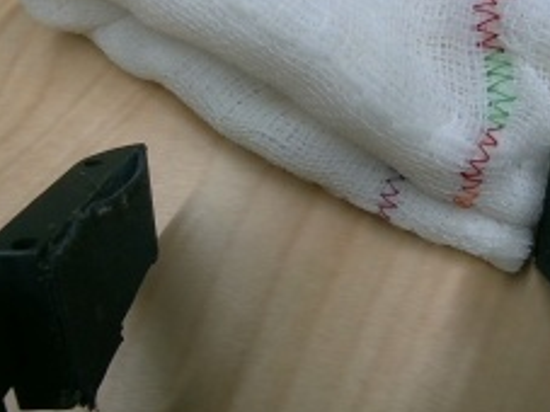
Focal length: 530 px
1. Can you tell how far the cloth located at 379,47 is from the camera? A rough figure will do.
about 8 centimeters
2. What is the distance between the camera and pixel 44,262? A rough figure will do.
about 6 centimeters
3. I want the one farther from the camera, pixel 308,410 or pixel 54,66.
pixel 54,66
4. Can you tell me which is farther away, pixel 54,78 or pixel 83,187?
pixel 54,78
5. Pixel 253,352 is how far from the camera? A rough figure will do.
about 10 centimeters
6. What distance separates pixel 296,88 from the camera? A rough figure will do.
about 8 centimeters
